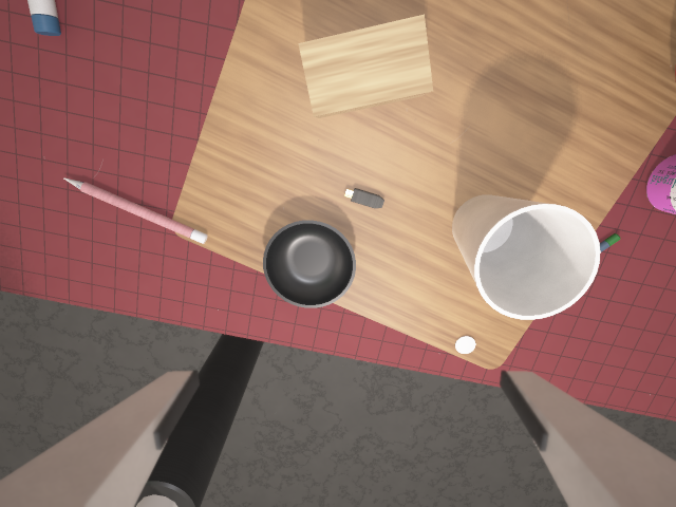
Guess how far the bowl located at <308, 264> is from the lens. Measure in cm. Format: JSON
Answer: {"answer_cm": 38.6}
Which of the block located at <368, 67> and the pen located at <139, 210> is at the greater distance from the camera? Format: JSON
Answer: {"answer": "pen"}
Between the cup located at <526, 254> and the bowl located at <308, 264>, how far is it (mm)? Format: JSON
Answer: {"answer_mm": 199}
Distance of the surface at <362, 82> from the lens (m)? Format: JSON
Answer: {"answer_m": 0.282}
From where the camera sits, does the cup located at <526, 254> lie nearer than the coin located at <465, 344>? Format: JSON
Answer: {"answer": true}
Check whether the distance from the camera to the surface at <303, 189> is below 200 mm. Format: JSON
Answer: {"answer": false}
